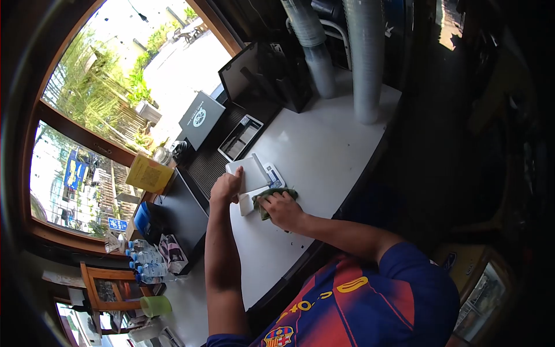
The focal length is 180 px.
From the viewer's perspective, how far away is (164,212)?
2.295 feet

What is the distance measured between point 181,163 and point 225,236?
1.946 feet

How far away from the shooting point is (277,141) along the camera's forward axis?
0.69 m

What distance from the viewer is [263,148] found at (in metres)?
0.70

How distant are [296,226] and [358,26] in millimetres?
509

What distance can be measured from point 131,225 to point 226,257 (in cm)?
62.7

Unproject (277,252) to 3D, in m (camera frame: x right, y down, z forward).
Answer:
(0.005, 0.277, 0.544)

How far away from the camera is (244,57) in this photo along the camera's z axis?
0.59m

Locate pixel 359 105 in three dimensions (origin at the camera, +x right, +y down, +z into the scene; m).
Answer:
(0.276, -0.206, 0.511)

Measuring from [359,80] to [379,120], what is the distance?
21.6 centimetres

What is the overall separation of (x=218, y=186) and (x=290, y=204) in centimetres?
20.3

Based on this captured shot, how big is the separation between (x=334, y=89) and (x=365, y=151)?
0.29 meters

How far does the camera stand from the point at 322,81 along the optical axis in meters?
0.59

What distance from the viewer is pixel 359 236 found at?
0.37 metres

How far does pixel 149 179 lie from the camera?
2.131 feet

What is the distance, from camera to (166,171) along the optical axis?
703 millimetres

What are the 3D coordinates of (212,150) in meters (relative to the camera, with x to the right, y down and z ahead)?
(-0.291, -0.086, 0.786)

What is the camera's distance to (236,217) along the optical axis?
0.66 metres
